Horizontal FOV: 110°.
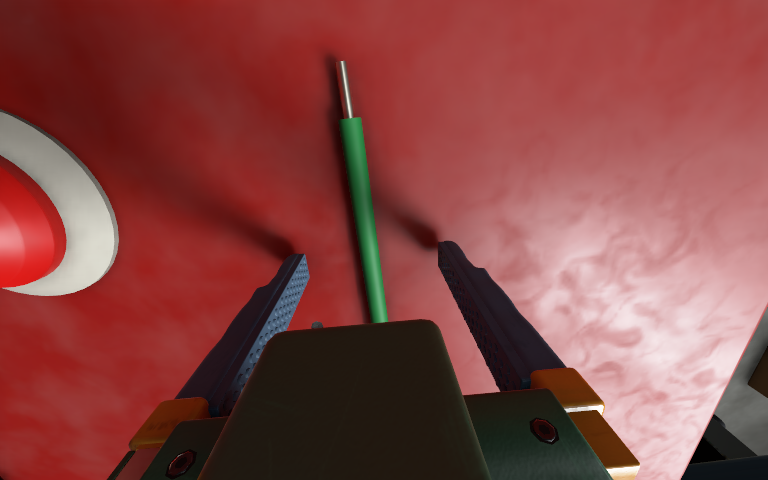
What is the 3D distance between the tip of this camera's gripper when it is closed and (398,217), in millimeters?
31

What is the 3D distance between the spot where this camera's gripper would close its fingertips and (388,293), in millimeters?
33

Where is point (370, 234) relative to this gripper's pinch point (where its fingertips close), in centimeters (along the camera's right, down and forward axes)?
(-0.1, -1.5, -1.0)

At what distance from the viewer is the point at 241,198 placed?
15.8 cm

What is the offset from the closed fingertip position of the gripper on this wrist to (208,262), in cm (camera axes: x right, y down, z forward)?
(-10.5, 0.2, 0.4)

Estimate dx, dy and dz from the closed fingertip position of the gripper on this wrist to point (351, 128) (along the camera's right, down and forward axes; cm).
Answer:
(-0.9, -6.8, -3.2)

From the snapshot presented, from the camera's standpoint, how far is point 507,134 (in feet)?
0.496

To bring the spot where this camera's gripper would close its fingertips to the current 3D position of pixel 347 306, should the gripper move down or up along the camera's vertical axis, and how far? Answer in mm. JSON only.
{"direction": "down", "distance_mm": 34}

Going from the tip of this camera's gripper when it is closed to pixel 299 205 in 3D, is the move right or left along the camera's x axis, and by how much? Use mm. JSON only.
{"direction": "left", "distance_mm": 44}

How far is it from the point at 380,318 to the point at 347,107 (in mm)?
128

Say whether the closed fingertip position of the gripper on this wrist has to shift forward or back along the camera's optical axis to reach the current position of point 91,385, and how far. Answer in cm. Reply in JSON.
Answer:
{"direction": "forward", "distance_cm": 3.8}

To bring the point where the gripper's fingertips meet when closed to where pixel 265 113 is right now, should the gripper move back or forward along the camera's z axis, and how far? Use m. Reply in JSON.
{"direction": "back", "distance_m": 0.026}

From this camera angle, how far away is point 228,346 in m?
0.092

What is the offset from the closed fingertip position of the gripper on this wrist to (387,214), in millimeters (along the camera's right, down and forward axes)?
(9, -28, -3)

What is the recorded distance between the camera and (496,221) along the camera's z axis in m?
0.170

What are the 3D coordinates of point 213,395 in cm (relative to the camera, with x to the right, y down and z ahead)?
(-4.8, 4.3, 7.5)

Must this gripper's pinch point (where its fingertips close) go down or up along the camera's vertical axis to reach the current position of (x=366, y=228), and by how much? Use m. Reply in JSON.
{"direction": "up", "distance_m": 0.019}

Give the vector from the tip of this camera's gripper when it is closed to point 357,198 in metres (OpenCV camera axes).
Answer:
(-0.008, -0.035, -0.019)
